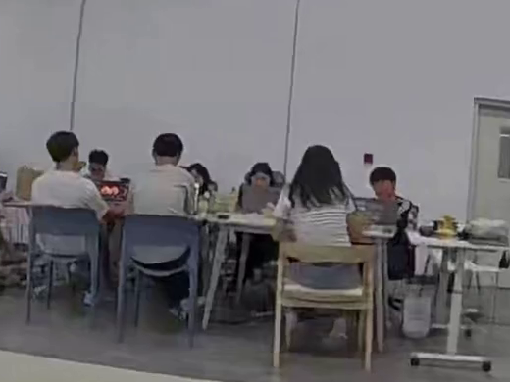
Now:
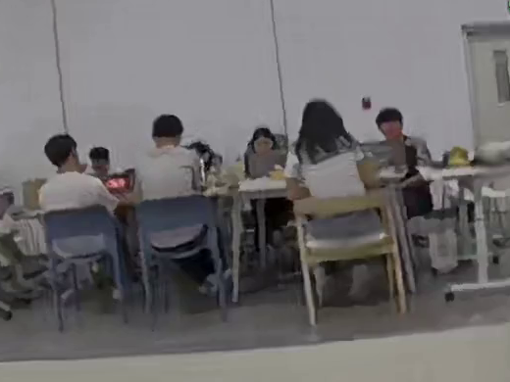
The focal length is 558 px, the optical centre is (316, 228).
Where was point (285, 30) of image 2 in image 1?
[303, 72]
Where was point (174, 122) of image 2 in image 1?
[175, 142]
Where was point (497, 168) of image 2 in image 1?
[483, 245]
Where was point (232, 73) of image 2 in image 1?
[244, 105]
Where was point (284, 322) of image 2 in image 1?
[249, 359]
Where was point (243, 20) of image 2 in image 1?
[264, 53]
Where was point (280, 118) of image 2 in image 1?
[281, 156]
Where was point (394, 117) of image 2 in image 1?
[388, 177]
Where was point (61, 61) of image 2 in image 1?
[79, 58]
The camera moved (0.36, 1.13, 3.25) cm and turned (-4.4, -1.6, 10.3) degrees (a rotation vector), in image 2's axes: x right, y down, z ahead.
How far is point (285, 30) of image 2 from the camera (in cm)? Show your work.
Match in image 1: (303, 72)
Lens distortion: too large to triangulate
Estimated depth ≈ 586.3 cm
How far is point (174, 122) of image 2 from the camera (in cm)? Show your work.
Match in image 1: (175, 142)
Lens distortion: too large to triangulate
Estimated depth ≈ 350.9 cm
